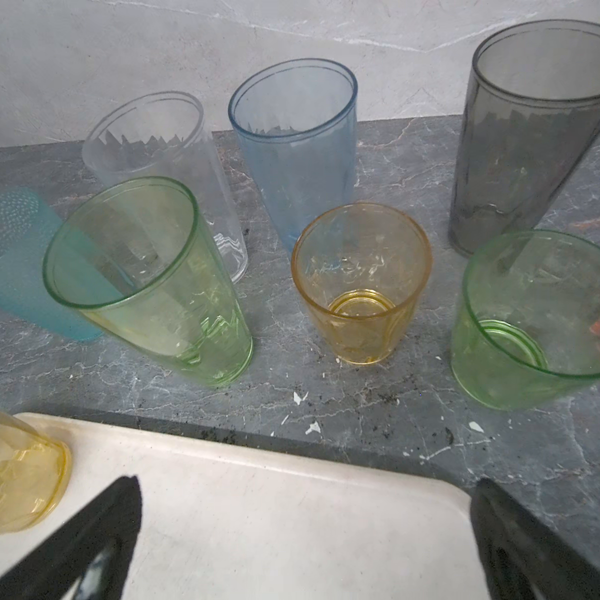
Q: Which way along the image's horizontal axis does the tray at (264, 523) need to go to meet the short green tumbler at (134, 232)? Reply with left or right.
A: left
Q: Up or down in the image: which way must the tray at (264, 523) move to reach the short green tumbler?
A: up
